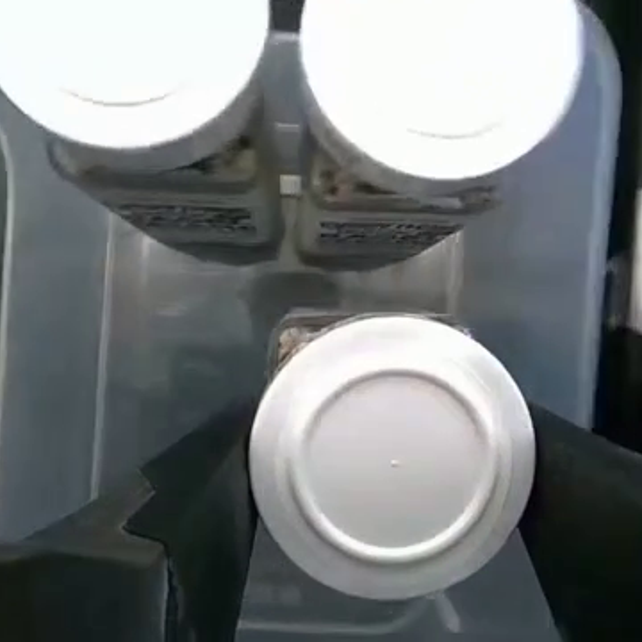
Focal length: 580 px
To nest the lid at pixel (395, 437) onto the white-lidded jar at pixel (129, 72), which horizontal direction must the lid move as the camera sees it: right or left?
Left
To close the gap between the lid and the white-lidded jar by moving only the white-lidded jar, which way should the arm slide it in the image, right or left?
Right
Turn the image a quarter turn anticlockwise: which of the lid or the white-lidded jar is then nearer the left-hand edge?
The white-lidded jar
